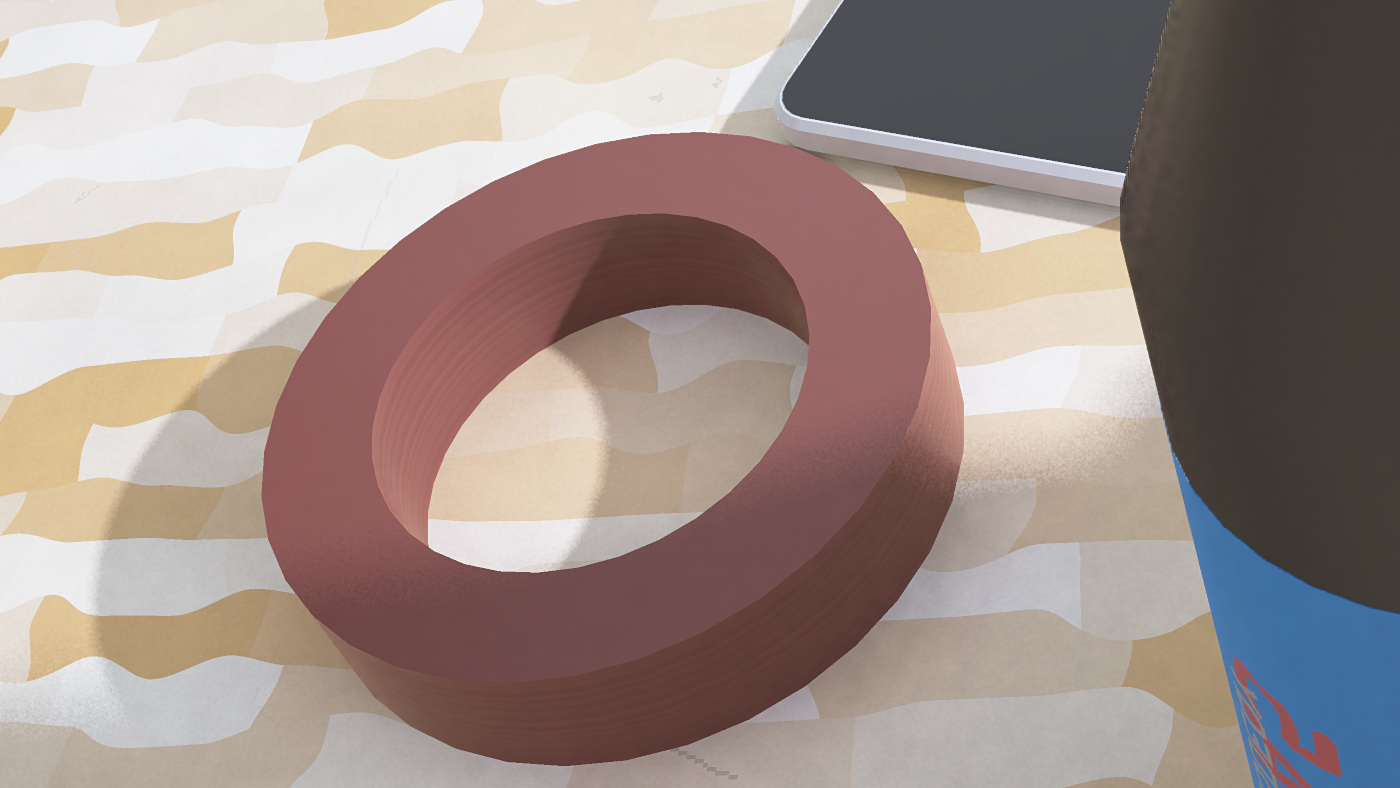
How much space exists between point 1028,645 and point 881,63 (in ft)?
0.429

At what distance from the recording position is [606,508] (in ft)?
1.256

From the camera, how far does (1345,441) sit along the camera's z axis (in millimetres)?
175

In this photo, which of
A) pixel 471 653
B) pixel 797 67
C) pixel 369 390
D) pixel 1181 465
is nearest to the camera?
pixel 1181 465

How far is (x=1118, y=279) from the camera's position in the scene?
38.0 centimetres

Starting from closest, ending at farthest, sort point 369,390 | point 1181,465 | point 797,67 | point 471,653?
point 1181,465 → point 471,653 → point 369,390 → point 797,67

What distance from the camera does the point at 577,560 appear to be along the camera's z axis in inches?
14.85

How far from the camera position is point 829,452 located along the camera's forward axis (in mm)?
343

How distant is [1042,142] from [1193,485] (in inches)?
7.81

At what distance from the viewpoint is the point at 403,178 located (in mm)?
457

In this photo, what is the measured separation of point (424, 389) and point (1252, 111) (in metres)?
0.245

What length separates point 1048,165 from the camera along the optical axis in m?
0.392

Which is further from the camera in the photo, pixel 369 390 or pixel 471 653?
pixel 369 390

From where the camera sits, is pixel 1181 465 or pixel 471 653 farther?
pixel 471 653

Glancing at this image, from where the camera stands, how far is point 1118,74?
0.401 meters

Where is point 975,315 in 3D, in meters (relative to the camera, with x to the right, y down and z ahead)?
(0.047, -0.013, 0.385)

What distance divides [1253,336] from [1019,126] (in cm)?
22.7

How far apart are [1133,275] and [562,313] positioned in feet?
0.740

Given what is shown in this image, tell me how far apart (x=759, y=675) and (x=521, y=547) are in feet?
0.198

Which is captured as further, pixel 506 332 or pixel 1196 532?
pixel 506 332

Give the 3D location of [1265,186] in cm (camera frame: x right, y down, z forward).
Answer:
(4.3, -1.6, 17.0)

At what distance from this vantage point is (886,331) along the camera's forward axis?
14.01 inches

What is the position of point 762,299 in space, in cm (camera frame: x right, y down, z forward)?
(1.1, -1.7, 39.5)
